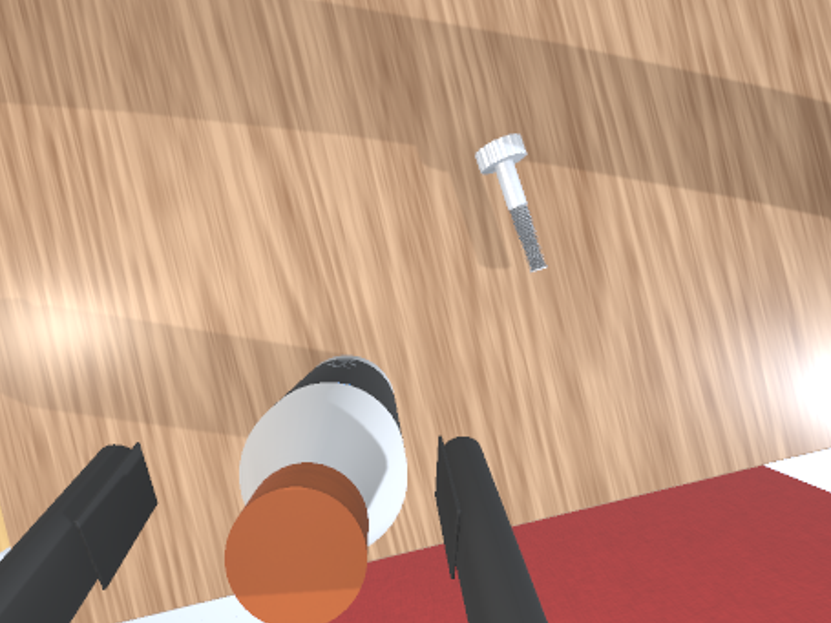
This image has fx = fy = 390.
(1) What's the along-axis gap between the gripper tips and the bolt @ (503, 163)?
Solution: Roughly 13.6 cm ahead of the tips.
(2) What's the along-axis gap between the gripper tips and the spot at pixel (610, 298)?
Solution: Roughly 12.4 cm ahead of the tips.
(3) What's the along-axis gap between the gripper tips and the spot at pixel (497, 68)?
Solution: Roughly 17.3 cm ahead of the tips.
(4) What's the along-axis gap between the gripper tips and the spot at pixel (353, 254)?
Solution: Roughly 13.6 cm ahead of the tips.
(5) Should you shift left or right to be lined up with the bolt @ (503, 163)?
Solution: Pretty sure it's right.
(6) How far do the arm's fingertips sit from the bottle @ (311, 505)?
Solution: Estimated at 1.7 cm.
